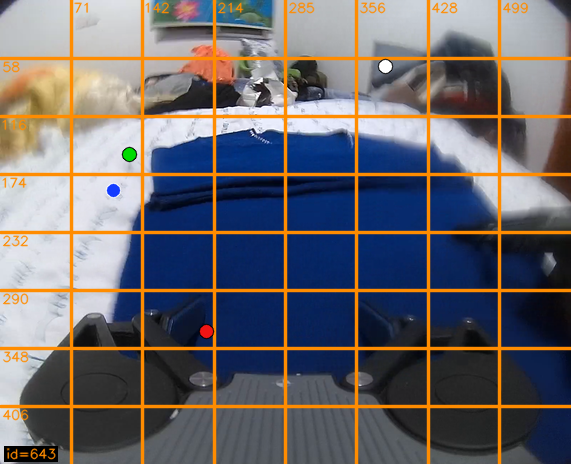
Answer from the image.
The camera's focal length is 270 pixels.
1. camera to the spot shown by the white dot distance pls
Looking through the camera, the spot shown by the white dot is about 185.7 centimeters away.
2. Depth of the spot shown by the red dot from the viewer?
The z-distance from the camera to the spot shown by the red dot is 14.3 centimeters.
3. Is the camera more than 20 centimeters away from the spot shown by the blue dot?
yes
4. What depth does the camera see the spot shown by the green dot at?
The distance between the camera and the spot shown by the green dot comes out to 38.0 centimeters.
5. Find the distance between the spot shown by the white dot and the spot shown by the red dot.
The actual distance between the spot shown by the white dot and the spot shown by the red dot is close to 253.2 centimeters.
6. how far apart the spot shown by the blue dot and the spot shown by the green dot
Going straight from the spot shown by the blue dot to the spot shown by the green dot covers 14.0 centimeters.
